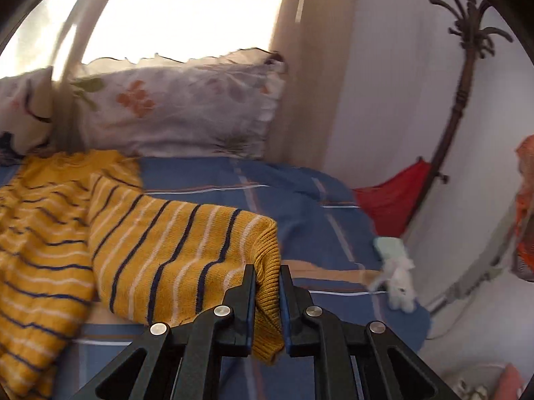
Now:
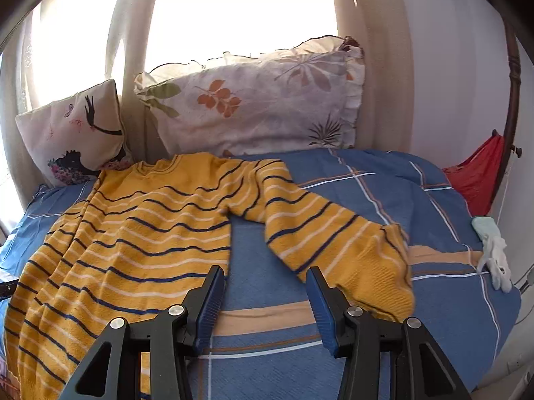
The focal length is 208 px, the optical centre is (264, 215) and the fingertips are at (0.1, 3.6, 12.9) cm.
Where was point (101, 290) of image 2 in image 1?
[8, 273]
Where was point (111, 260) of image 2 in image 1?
[19, 246]
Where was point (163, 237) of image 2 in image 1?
[61, 229]
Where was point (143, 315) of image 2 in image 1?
[37, 298]
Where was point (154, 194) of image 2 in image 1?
[61, 187]
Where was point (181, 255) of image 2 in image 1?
[71, 247]
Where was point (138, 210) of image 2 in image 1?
[46, 201]
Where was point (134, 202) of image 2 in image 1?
[44, 193]
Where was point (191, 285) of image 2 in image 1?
[74, 275]
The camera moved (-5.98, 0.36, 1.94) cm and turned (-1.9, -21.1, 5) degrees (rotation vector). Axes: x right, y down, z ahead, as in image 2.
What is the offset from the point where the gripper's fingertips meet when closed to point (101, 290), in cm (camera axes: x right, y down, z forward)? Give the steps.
In image 1: (8, 273)
Lens distortion: too large to triangulate
Depth by eye ≈ 16.1 cm
Right of the camera ≈ -17.6 cm
Down from the camera ≈ 8.1 cm
Offset = (right, down, depth) - fingertips = (-17.6, 8.1, 16.1) - (0.1, 3.6, 12.9) = (-17.7, 4.5, 3.2) cm
Between the fingers? no
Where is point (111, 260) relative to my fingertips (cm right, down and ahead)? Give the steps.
In image 1: (19, 246)
Lens distortion: too large to triangulate
Depth by eye ≈ 19.3 cm
Right of the camera ≈ -18.2 cm
Down from the camera ≈ 5.4 cm
Offset = (right, down, depth) - fingertips = (-18.2, 5.4, 19.3) - (0.1, 3.6, 12.9) = (-18.3, 1.8, 6.4) cm
Between the fingers? no
